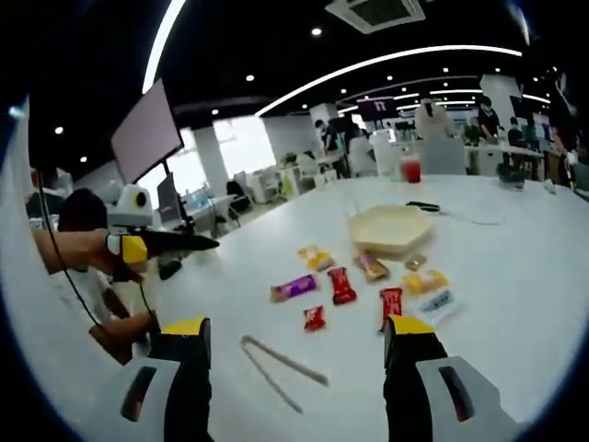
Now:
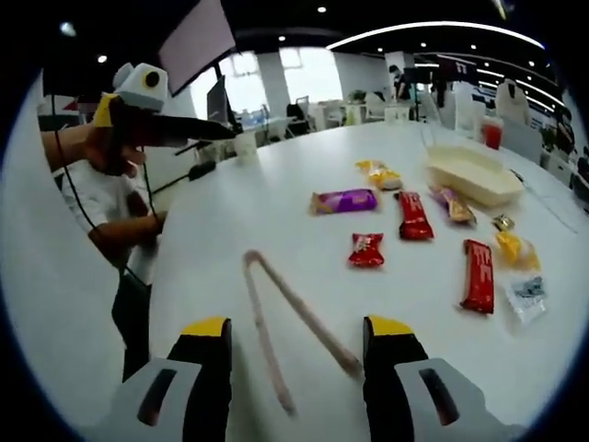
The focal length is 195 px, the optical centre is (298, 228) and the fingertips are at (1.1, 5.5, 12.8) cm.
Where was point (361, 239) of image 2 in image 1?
[309, 313]
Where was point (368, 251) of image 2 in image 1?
[315, 319]
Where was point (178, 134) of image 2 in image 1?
[171, 248]
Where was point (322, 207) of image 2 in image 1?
[280, 296]
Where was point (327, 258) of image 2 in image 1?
[291, 330]
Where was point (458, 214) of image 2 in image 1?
[374, 274]
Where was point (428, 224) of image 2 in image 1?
[352, 290]
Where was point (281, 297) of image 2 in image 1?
[272, 359]
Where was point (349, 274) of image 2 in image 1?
[307, 336]
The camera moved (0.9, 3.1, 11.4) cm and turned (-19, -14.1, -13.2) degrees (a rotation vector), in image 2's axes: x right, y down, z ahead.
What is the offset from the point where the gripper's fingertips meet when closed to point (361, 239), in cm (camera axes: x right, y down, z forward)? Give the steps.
Same point in image 1: (309, 313)
Lens distortion: too large to triangulate
Depth: about 17.0 cm
Right of the camera: about 5.7 cm
Down from the camera: about 1.0 cm
Offset = (right, down, depth) - fingertips = (5.7, 1.0, 17.0) - (1.1, 5.5, 12.8) = (4.6, -4.5, 4.2) cm
Between the fingers? no
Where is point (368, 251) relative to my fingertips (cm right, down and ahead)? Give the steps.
Same point in image 1: (315, 319)
Lens distortion: too large to triangulate
Depth: about 15.6 cm
Right of the camera: about 5.9 cm
Down from the camera: about 2.0 cm
Offset = (right, down, depth) - fingertips = (5.9, 2.0, 15.6) - (1.1, 5.5, 12.8) = (4.8, -3.5, 2.8) cm
Between the fingers? no
